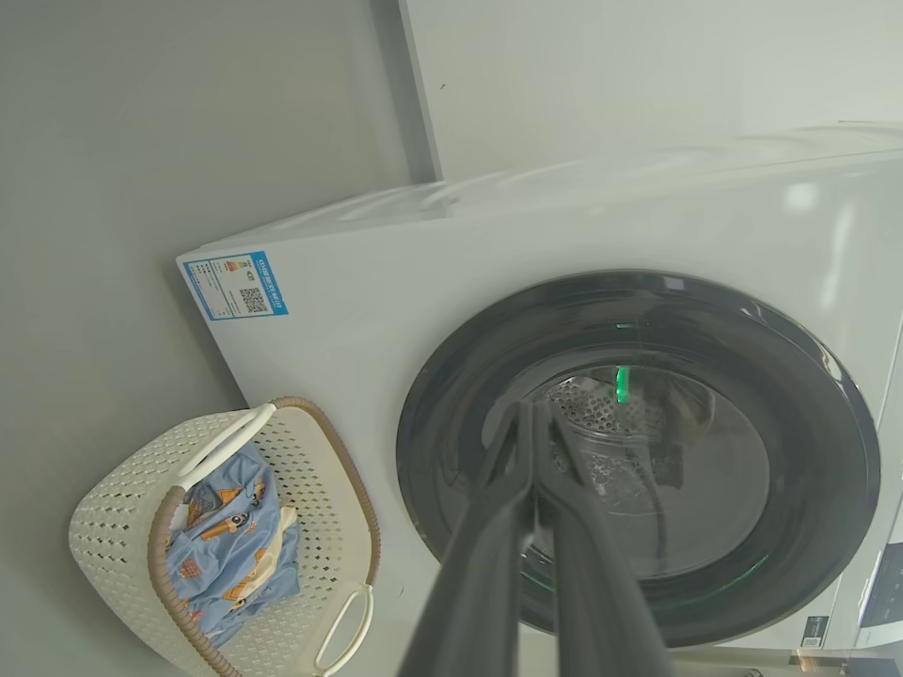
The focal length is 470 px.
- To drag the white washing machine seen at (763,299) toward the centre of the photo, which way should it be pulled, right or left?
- left
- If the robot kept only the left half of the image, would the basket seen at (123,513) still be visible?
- yes
